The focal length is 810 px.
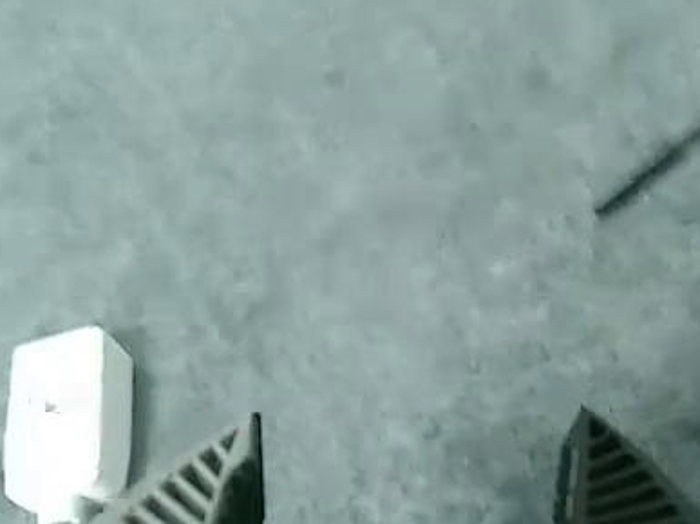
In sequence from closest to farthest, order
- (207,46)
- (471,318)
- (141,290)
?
(471,318)
(141,290)
(207,46)

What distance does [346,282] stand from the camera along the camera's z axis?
0.739 ft

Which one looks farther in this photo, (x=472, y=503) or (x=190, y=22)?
(x=190, y=22)

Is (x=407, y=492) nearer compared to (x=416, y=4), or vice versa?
(x=407, y=492)

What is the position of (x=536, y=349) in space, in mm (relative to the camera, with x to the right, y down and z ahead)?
(46, 22, 203)

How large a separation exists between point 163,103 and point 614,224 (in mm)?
151

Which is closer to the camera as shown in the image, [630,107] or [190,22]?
[630,107]

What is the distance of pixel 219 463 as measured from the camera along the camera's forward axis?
4.41 inches

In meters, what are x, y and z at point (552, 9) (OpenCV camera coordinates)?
(0.061, -0.075, 0.249)

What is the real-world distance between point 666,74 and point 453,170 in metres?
0.06

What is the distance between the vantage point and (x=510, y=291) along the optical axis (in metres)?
0.21

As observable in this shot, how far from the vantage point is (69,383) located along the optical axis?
209mm

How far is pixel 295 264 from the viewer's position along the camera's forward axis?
0.23 m

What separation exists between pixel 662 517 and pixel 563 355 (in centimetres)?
10.4

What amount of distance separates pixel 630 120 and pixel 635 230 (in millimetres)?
34

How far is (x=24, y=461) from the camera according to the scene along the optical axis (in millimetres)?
201

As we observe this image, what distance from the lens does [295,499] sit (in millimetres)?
201

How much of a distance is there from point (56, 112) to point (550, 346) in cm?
18.8

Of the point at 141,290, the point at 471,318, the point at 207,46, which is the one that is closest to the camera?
the point at 471,318

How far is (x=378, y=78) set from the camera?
255 millimetres

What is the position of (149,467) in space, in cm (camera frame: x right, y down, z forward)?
(-5.3, 5.4, 21.3)

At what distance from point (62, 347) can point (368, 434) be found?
0.08 metres

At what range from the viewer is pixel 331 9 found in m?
0.27
